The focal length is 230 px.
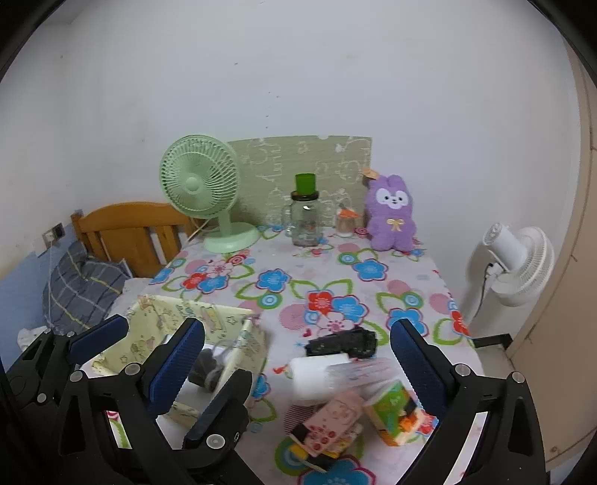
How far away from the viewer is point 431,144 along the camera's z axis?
0.54 m

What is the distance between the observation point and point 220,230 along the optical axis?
65.5cm

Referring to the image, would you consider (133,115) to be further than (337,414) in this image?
Yes

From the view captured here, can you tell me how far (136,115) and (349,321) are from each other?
977 millimetres

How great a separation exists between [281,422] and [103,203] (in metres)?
1.18

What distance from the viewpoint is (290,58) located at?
1.560ft

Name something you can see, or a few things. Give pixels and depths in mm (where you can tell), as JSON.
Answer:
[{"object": "pink tissue pack", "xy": [330, 422], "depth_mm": 207}, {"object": "pale yellow patterned fabric box", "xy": [164, 317], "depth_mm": 325}, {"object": "white fan", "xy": [519, 257]}, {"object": "white roll", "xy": [317, 375], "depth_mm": 264}, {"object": "green-orange pack", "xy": [397, 412], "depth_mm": 197}]

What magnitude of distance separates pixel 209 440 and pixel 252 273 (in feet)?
1.55

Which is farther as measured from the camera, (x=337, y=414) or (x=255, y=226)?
(x=255, y=226)

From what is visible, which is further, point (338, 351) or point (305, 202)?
point (305, 202)

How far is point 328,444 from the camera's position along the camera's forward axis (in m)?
0.18

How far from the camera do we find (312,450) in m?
0.18

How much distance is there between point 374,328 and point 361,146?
50.0cm

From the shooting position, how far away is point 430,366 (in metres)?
0.07

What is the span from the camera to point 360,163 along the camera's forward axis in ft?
2.03

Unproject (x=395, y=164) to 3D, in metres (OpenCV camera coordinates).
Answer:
(0.294, -0.271, 0.603)

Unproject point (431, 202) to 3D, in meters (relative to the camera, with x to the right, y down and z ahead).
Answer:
(0.435, -0.171, 0.636)

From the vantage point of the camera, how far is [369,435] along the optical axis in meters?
0.21
